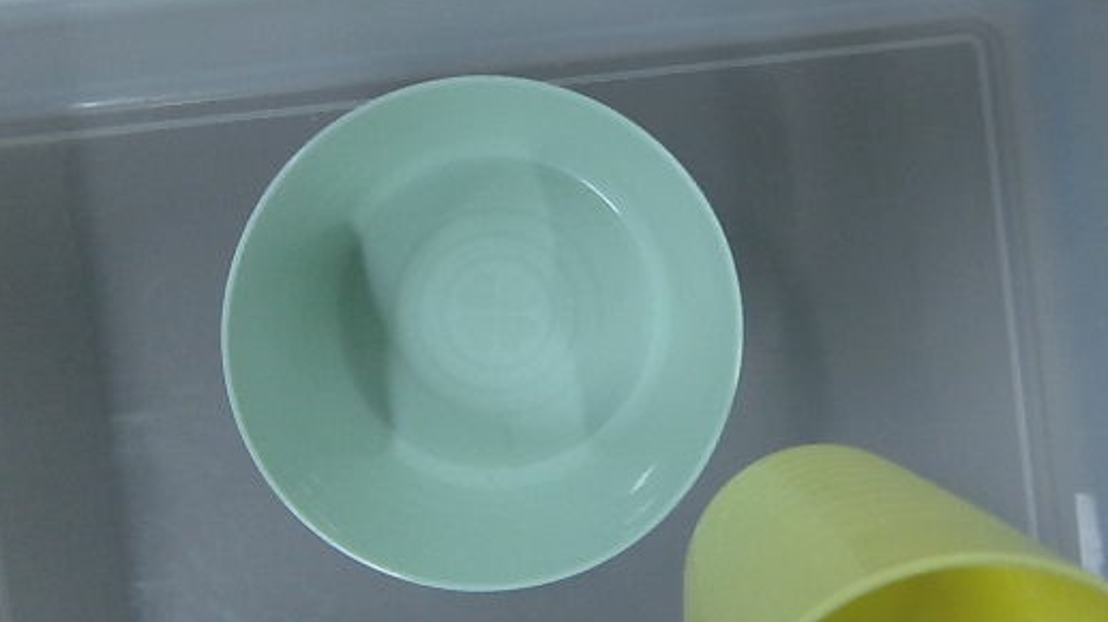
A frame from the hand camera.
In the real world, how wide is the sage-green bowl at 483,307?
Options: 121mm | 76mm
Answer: 121mm
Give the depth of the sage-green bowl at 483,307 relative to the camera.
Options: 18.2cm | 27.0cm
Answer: 27.0cm
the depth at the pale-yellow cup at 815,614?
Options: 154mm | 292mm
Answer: 154mm
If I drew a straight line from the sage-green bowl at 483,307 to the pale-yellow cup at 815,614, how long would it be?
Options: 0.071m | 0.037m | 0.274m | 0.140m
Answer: 0.140m
